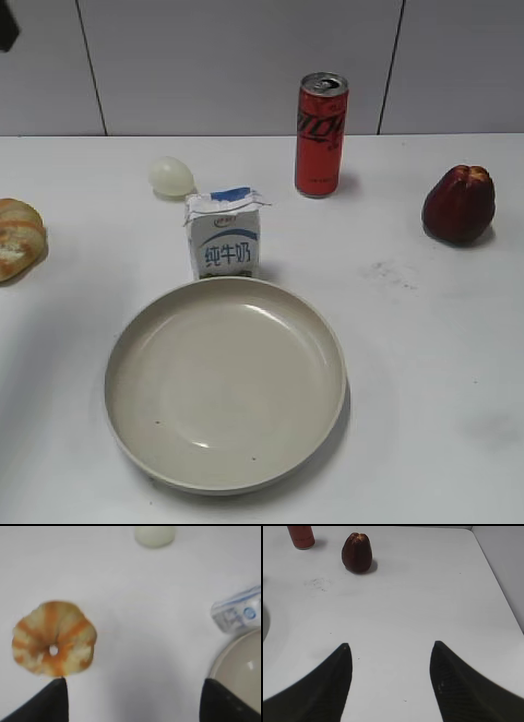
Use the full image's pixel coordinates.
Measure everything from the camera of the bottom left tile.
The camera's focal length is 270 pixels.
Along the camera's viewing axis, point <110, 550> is 380 millimeters out.
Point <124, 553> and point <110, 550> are 21 millimeters apart.
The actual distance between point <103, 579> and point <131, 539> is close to 72 millimeters.
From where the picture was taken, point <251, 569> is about 396 millimeters away.
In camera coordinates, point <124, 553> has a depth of 381 millimeters.
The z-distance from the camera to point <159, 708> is 355 millimeters.
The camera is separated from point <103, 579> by 373 millimeters.
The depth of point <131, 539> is 385 millimeters.
